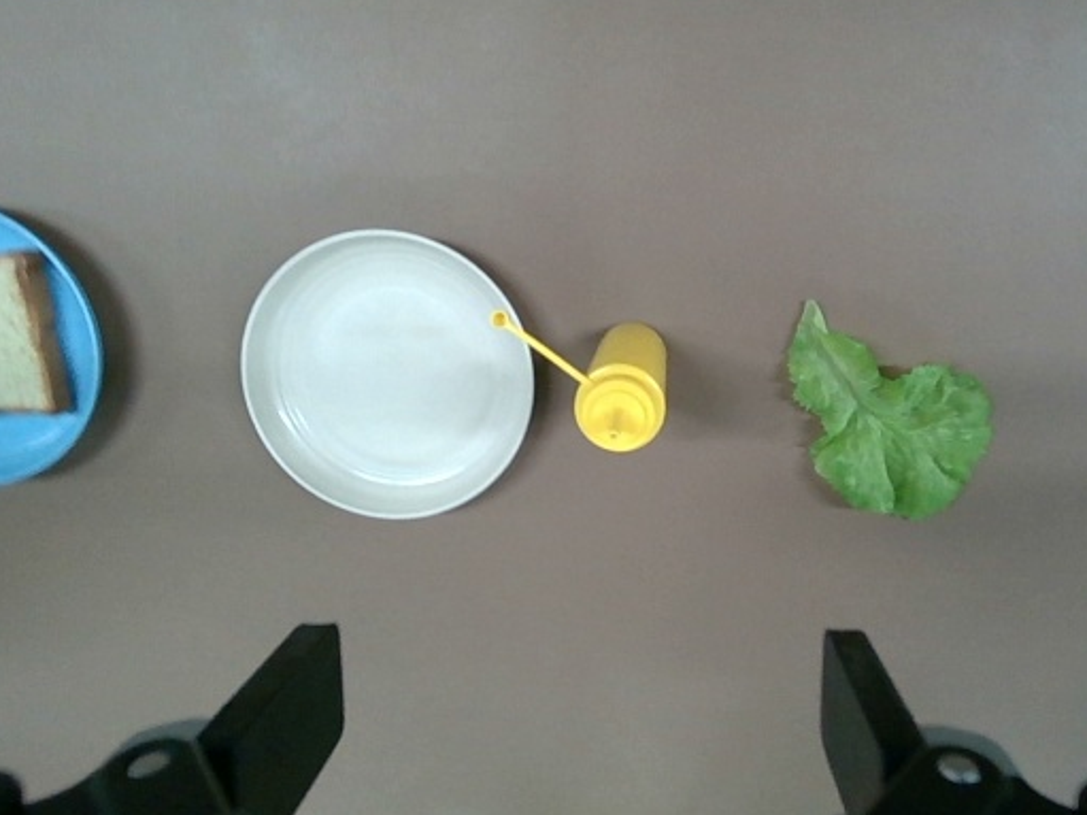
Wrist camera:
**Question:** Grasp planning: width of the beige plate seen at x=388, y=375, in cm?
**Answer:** 17.5

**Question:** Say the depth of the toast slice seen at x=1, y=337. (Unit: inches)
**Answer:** 21.7

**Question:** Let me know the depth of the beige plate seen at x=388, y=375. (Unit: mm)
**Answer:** 571

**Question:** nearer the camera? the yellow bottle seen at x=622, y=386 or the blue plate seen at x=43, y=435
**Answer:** yellow bottle

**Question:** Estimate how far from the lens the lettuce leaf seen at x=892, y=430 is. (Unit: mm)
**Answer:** 558

